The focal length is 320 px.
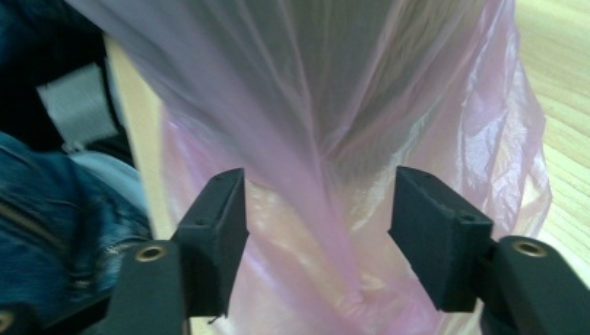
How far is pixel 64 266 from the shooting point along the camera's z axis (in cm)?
19.6

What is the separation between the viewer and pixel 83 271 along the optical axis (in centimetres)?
21.4

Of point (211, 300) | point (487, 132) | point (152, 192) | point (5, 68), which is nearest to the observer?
point (211, 300)

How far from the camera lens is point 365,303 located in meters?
0.143

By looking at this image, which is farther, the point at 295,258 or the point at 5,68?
the point at 5,68

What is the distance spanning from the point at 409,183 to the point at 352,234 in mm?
80

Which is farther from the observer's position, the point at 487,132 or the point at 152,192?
the point at 152,192

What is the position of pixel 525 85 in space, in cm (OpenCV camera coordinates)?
(14.5, -5.1, 19.8)

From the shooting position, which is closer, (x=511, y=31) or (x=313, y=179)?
(x=313, y=179)

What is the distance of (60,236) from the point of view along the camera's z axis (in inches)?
7.80

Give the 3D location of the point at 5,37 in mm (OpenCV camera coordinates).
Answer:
(-296, -133, 322)

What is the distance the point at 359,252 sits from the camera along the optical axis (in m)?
0.155

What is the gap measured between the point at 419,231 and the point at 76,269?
22.8 cm

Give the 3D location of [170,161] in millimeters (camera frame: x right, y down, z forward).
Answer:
(-88, -4, 222)

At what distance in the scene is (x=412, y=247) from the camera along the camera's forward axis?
0.087 m

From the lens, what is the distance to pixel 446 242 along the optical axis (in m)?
0.071

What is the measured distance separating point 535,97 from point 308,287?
0.177 metres

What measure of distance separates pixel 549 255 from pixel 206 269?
0.225 feet

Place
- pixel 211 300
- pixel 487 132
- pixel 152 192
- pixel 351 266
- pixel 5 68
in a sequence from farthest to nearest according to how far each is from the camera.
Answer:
1. pixel 5 68
2. pixel 152 192
3. pixel 487 132
4. pixel 351 266
5. pixel 211 300

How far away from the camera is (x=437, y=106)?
0.621 feet

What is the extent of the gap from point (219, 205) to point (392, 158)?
12.5 centimetres

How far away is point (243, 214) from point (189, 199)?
0.119 m

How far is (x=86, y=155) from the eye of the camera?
1.051 feet
